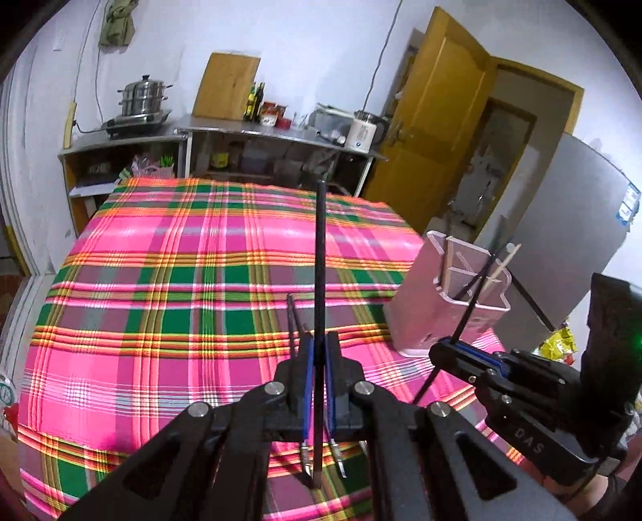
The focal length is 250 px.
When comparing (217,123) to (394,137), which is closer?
(217,123)

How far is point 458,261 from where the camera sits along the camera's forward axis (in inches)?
12.28

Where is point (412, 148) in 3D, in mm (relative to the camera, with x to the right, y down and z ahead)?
(652, -868, 1442)

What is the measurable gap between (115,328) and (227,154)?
54.63 inches

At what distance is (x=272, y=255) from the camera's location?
37.4 cm

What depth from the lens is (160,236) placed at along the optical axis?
1.113ft

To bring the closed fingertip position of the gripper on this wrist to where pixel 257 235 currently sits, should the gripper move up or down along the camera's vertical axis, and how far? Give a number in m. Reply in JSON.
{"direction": "up", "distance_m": 0.102}

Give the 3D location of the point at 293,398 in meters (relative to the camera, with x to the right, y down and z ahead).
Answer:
(-0.008, 0.042, 0.076)

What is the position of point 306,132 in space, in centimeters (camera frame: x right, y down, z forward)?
(-6.5, -87.6, 133.0)

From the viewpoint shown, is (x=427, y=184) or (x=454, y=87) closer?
(x=454, y=87)

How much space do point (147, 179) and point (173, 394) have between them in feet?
1.729

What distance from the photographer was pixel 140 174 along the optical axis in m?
0.888

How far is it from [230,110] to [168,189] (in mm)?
1072

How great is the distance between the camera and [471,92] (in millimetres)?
1179

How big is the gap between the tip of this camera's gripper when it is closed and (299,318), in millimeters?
180

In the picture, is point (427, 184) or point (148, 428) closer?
point (148, 428)

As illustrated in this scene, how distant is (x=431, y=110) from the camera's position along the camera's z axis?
124.8cm

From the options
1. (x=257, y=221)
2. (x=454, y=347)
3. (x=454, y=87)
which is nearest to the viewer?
(x=454, y=347)

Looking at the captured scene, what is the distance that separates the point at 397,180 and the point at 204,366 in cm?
171.6

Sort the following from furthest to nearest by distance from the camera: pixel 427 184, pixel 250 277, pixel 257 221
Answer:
pixel 427 184, pixel 257 221, pixel 250 277

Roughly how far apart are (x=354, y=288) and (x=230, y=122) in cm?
124.3

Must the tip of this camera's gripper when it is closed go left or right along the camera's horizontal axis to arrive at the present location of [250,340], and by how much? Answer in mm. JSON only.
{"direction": "left", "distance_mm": 75}

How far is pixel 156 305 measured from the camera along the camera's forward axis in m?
0.255

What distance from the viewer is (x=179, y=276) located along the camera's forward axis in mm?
297

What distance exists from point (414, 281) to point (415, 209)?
70.92 inches

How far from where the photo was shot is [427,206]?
6.233 feet

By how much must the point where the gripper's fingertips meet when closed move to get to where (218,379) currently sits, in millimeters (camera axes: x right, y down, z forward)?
(-99, 70, 89)
